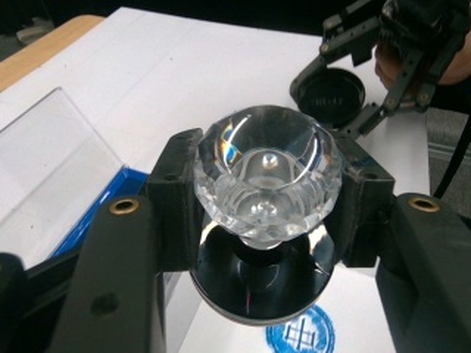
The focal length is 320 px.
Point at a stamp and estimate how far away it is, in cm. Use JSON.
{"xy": [305, 334], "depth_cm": 21.0}
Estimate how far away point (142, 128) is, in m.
0.348
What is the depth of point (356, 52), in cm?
27.1
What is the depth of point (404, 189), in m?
0.289
